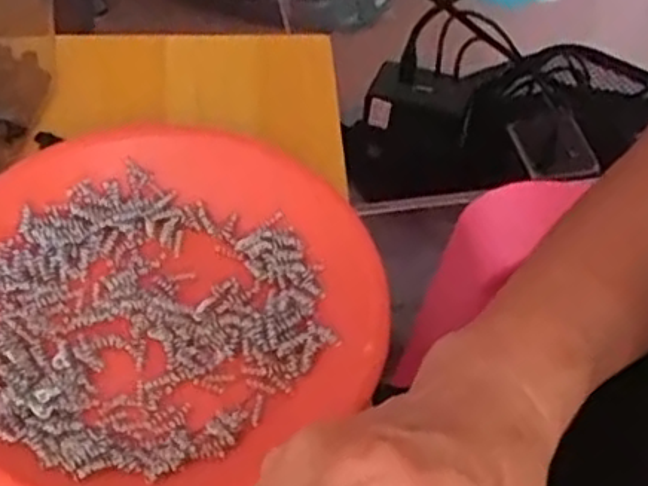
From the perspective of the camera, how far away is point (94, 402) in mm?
348

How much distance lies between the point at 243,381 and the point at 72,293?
3.49 inches

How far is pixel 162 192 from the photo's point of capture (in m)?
0.41

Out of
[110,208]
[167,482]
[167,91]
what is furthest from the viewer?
[167,91]

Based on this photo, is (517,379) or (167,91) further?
(167,91)

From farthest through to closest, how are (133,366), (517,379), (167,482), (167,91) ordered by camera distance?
(167,91) > (133,366) > (167,482) > (517,379)

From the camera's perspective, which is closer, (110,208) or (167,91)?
(110,208)

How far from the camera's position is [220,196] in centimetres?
41.0

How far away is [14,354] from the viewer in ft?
1.16

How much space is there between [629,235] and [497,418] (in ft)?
0.36

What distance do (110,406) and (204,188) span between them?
118mm

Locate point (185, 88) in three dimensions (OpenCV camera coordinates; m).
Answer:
(-0.078, -0.086, 0.474)

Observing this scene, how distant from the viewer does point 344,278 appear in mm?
373

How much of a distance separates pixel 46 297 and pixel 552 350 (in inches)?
8.54

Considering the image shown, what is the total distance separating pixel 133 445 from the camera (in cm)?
34.0

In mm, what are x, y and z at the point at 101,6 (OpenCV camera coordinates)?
(-289, -307, 1099)

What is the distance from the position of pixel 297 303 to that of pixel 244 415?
57 mm

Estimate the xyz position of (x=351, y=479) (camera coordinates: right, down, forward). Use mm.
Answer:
(7, 60, 218)

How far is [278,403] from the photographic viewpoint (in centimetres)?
35.3

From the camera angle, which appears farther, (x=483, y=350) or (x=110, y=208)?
(x=110, y=208)

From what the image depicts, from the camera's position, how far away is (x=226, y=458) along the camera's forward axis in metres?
0.34

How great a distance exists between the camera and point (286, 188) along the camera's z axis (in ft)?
1.31

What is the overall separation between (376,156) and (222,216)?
0.24 meters
